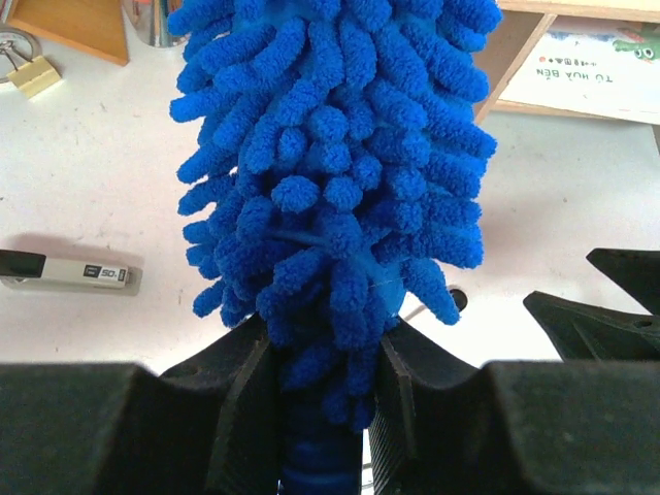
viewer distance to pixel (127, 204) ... 49.7 centimetres
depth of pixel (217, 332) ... 45.9 centimetres
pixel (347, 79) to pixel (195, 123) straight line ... 49.9 centimetres
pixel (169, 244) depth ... 48.5 centimetres
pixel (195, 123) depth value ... 53.9 centimetres
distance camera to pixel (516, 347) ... 48.1 centimetres
